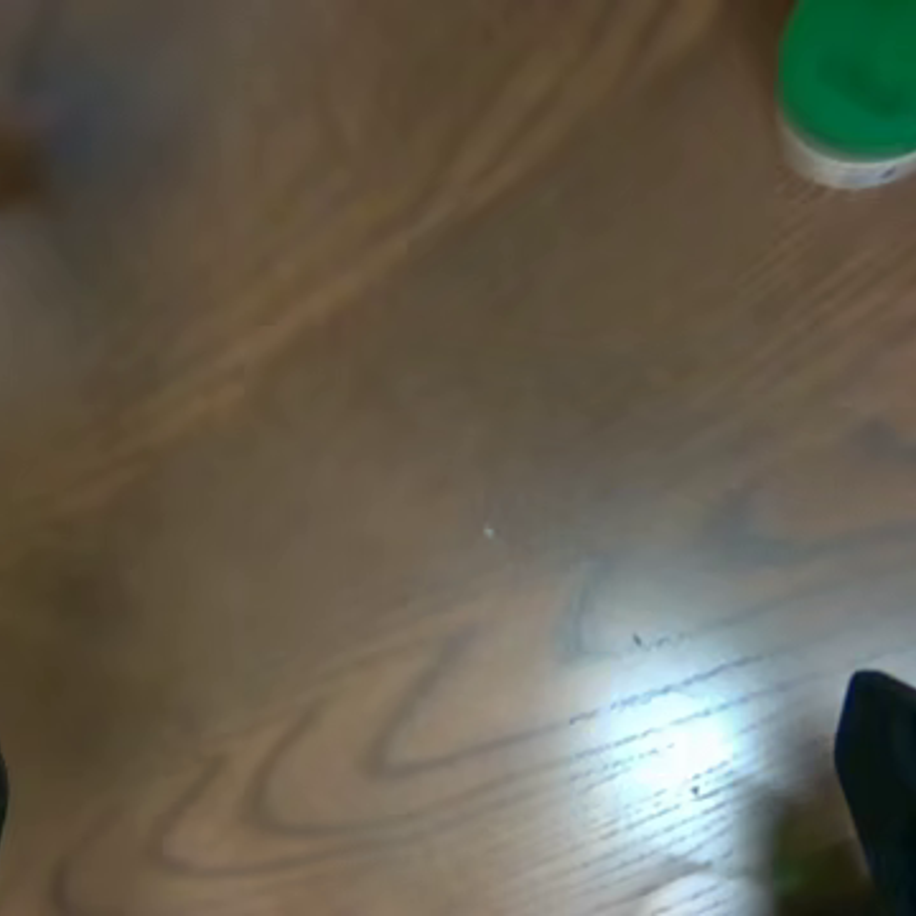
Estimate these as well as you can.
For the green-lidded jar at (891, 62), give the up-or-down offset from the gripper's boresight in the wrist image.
Up by 0.077 m

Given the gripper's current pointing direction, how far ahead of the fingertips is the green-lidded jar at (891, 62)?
0.220 m

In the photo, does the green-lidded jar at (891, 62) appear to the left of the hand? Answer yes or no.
No

